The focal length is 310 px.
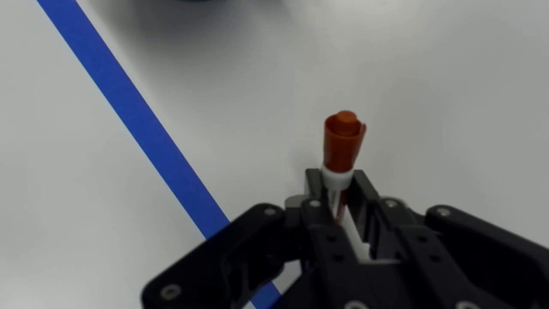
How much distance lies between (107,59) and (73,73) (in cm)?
2.8

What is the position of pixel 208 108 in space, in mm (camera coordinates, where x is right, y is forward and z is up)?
(-48, 225, 34)

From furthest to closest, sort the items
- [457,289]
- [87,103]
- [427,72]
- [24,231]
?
1. [24,231]
2. [87,103]
3. [427,72]
4. [457,289]

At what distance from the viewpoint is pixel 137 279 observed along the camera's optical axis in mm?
256

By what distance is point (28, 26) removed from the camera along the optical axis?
22.4cm

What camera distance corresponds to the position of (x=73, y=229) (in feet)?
0.827

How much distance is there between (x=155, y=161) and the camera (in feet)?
0.771

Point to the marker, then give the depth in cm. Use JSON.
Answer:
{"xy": [343, 146], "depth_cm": 13.9}

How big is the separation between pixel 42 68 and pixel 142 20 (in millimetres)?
83

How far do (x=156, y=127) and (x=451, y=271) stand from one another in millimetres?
206

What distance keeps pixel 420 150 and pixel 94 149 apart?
0.781 feet

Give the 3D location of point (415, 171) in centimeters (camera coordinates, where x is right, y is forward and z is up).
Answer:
(9.8, 22.1, -1.1)

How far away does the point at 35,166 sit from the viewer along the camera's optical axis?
9.60 inches

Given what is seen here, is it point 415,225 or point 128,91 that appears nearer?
point 415,225

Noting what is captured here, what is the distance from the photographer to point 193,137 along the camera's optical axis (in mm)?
230

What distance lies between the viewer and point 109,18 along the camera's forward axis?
21.9 centimetres

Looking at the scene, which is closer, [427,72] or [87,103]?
[427,72]

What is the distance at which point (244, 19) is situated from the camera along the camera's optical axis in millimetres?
213
